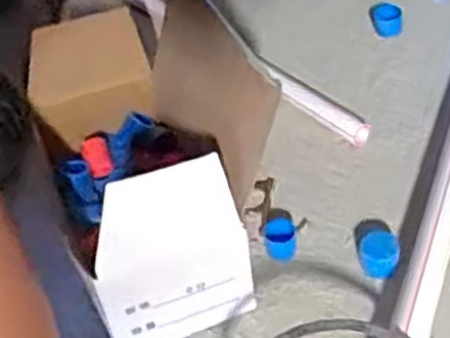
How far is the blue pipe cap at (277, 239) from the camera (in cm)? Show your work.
Endpoints: (279, 217), (279, 261)
Physical size ≈ 3.2 cm
Size in pixels = 261 − 217 = 44 px
Focal length ≈ 730 px
Distance from the camera = focal length × physical size / size in pixels = 730 × 3.2 / 44 = 53.1 cm
